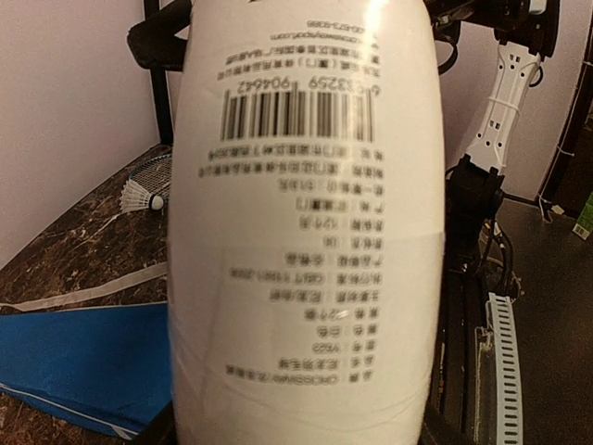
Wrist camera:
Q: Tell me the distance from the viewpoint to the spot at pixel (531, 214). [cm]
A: The depth is 57.3 cm.
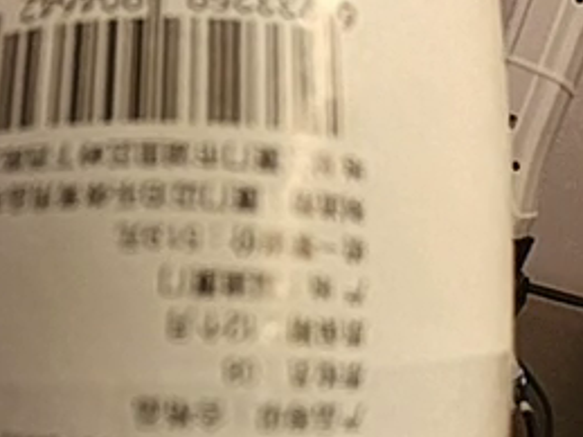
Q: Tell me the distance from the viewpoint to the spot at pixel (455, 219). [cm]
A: The depth is 5.3 cm.
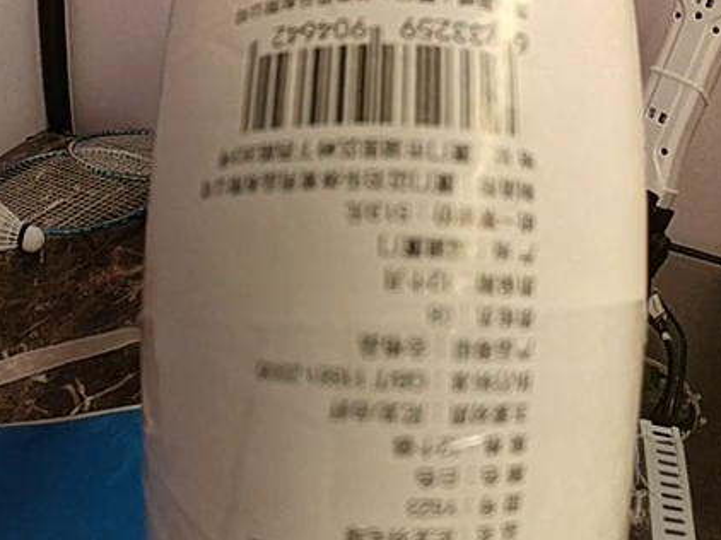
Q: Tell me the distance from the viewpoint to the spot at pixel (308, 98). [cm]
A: The depth is 4.4 cm.
